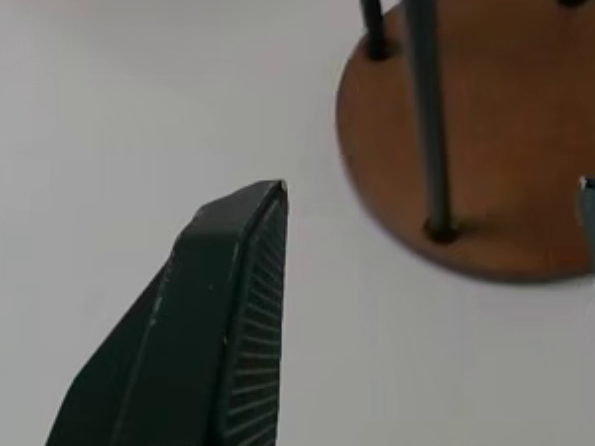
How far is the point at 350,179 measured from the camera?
23.6 centimetres

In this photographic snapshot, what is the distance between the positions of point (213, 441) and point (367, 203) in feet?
0.542

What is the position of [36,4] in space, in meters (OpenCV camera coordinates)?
(-0.096, -0.081, 0.288)

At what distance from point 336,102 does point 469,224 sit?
5.7 centimetres

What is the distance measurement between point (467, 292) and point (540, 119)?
5.6cm

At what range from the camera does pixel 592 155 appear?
0.714 ft

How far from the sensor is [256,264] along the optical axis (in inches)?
3.12

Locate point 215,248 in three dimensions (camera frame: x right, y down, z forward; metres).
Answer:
(-0.008, 0.002, 0.078)

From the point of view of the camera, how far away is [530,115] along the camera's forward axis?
8.93 inches

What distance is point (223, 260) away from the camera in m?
0.076

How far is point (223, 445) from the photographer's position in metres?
0.064

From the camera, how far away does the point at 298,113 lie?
9.77 inches

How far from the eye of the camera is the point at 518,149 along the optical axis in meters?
0.223

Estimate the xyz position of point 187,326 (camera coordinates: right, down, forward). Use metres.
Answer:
(-0.010, 0.009, 0.071)

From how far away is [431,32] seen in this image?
14.0 centimetres
